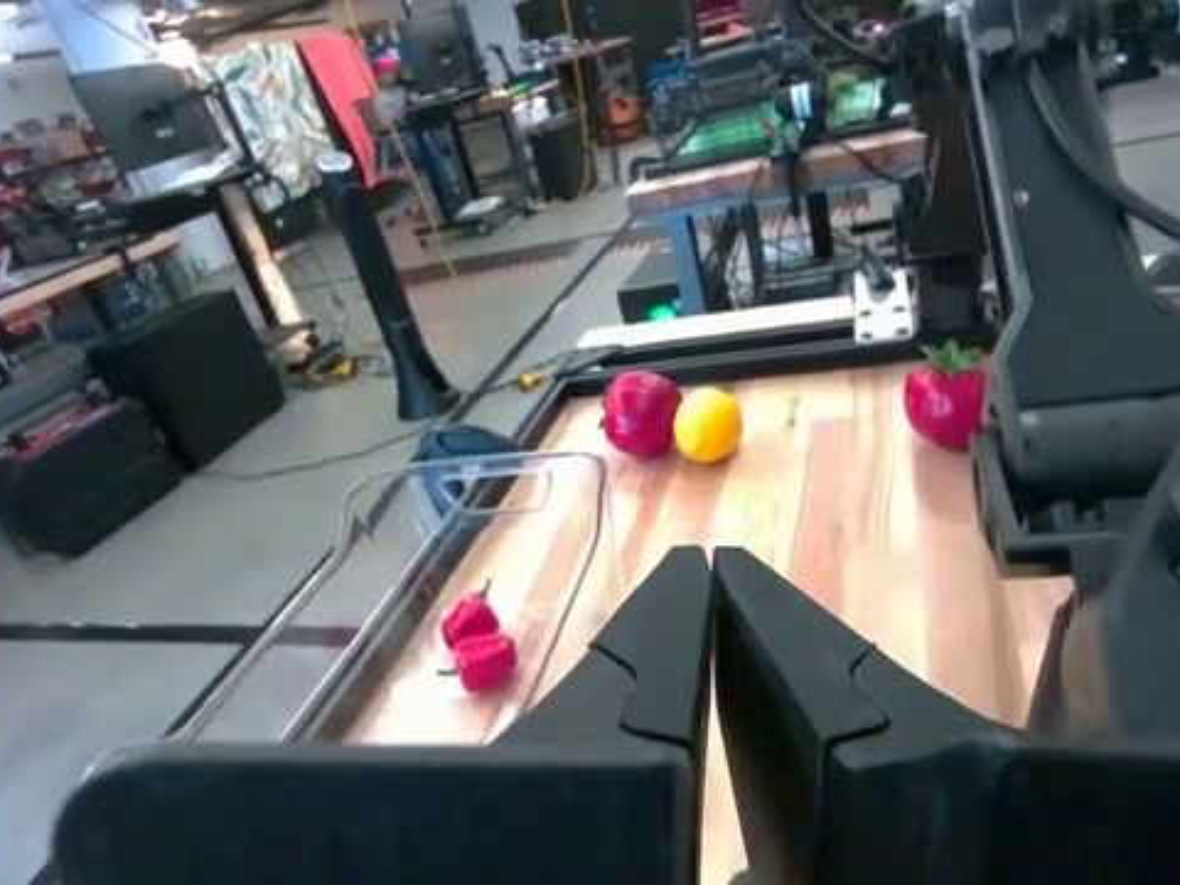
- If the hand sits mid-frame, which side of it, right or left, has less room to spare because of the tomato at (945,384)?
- Right.
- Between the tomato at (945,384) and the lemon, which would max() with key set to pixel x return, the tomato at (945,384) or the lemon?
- The tomato.
